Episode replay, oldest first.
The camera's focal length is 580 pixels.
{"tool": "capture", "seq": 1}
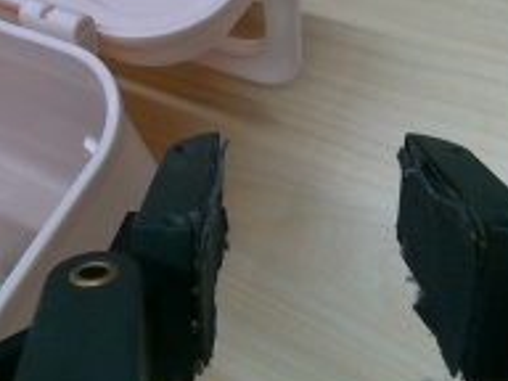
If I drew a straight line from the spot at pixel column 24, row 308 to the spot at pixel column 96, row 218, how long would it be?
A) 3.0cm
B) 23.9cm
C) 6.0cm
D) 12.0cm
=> A) 3.0cm
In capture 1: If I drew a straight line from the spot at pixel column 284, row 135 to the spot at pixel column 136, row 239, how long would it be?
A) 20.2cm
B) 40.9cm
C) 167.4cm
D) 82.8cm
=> A) 20.2cm
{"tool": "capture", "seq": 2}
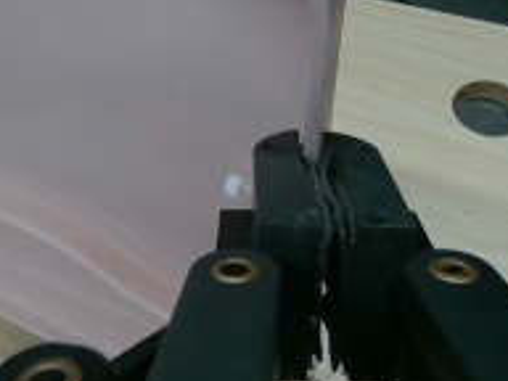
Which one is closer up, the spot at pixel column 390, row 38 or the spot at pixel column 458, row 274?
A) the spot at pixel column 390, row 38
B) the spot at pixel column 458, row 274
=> B) the spot at pixel column 458, row 274
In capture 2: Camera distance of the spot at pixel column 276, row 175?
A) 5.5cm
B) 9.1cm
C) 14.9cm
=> B) 9.1cm
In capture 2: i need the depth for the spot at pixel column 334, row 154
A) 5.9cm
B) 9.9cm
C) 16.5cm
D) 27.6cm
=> B) 9.9cm
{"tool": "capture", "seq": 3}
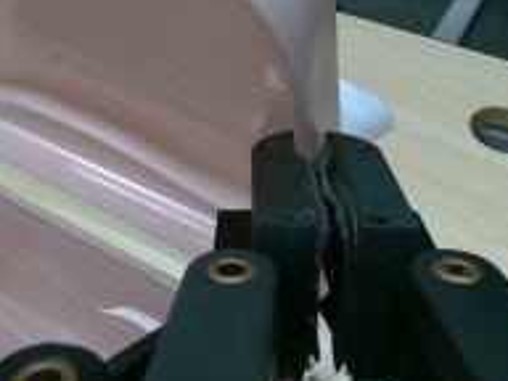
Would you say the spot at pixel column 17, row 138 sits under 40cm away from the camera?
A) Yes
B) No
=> A) Yes
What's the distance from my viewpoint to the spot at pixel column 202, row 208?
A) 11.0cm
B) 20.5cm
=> B) 20.5cm
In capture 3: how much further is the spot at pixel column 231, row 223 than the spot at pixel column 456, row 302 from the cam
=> 2.4cm.
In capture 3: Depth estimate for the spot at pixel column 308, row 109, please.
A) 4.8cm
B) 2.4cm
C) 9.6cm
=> C) 9.6cm
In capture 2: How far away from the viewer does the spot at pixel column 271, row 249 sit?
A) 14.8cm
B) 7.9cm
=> B) 7.9cm
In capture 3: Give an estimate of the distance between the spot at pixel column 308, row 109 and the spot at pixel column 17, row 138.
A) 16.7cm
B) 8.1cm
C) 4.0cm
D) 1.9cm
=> A) 16.7cm
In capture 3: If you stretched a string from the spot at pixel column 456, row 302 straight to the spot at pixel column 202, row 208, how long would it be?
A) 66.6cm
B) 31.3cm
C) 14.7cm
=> C) 14.7cm
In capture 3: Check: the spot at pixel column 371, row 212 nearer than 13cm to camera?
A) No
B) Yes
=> B) Yes
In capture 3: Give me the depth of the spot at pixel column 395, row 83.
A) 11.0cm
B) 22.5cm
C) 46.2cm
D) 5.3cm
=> C) 46.2cm
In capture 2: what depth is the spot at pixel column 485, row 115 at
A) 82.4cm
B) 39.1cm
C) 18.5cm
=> B) 39.1cm
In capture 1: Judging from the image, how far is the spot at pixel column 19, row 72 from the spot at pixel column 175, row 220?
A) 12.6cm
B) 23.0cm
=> A) 12.6cm
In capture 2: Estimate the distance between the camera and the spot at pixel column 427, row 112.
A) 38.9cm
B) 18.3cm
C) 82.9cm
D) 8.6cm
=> A) 38.9cm
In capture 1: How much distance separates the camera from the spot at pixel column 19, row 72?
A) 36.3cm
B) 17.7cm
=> B) 17.7cm
